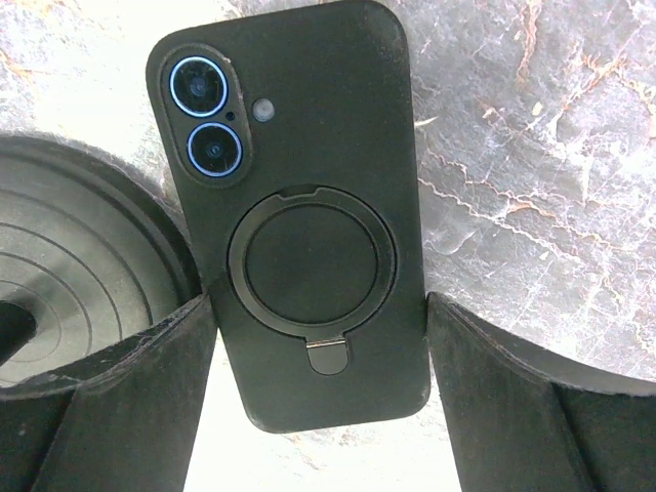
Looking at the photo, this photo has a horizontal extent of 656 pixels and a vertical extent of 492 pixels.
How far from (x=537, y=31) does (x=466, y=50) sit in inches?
0.84

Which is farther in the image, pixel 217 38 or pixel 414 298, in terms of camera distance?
pixel 414 298

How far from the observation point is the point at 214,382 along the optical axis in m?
0.167

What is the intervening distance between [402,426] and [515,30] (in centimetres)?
16.0

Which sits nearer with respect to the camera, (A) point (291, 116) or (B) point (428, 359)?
(A) point (291, 116)

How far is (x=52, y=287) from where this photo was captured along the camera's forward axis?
0.436 feet

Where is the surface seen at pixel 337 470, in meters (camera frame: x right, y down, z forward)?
(0.006, 0.107, 0.190)

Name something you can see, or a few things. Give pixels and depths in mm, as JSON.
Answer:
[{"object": "phone", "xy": [297, 214], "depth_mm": 127}]

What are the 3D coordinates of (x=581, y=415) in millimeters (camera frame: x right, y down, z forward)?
(37, 24, 57)

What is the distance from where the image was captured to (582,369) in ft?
0.258

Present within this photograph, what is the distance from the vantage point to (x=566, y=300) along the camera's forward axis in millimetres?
156

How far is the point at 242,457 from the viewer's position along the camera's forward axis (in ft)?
0.607

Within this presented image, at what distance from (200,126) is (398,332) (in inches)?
3.75

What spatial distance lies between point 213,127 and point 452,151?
0.076 m

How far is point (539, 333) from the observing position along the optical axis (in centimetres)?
16.2

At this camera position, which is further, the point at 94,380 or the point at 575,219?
the point at 575,219

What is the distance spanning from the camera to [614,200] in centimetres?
14.0

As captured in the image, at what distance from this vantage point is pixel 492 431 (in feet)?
0.286
